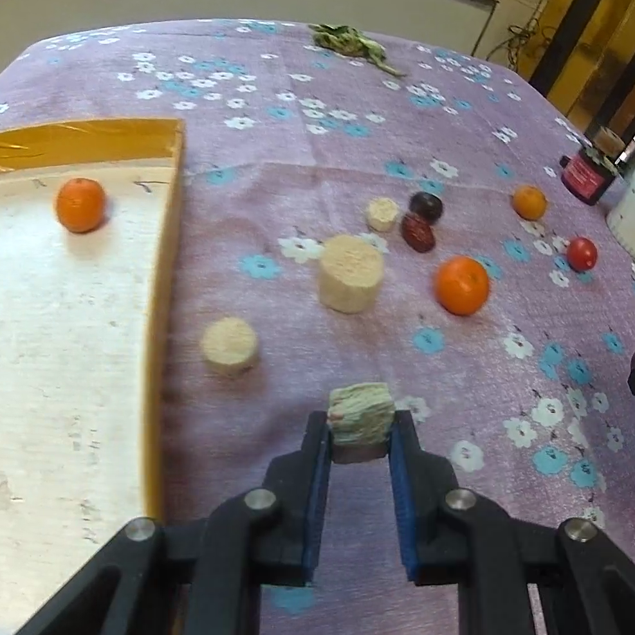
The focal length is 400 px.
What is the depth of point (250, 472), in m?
0.162
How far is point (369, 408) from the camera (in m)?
0.112
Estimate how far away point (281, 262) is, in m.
0.230
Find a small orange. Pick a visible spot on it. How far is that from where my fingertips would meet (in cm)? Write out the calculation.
Where the fingertips would meet: pixel (356, 424), depth ~ 13.1 cm
Small orange: pixel (461, 280), depth ~ 22.6 cm
Forward = object depth - fingertip depth = 22.6 - 13.1 = 9.5 cm
Right of the fingertips ~ 6.1 cm
Down from the fingertips ~ -5.9 cm
Straight-line distance = sqrt(forward**2 + right**2 + down**2) = sqrt(9.5**2 + 6.1**2 + (-5.9)**2) = 12.7 cm
